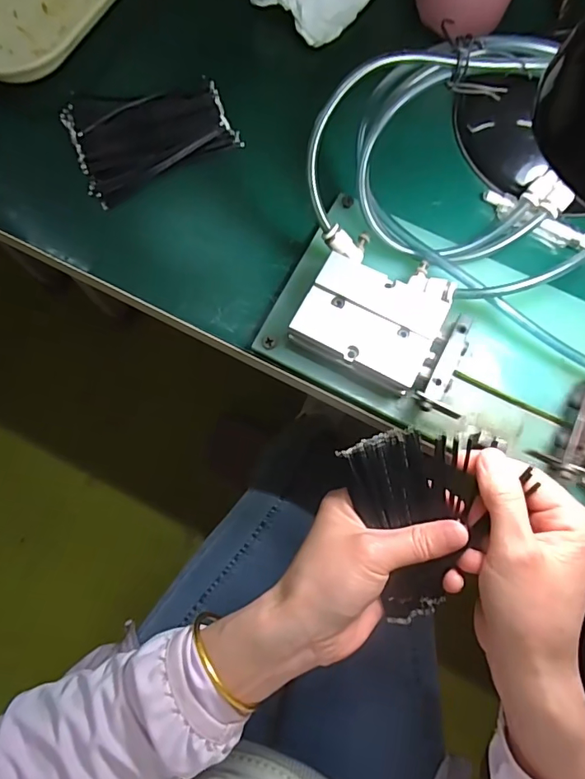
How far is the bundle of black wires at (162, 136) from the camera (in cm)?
32.0
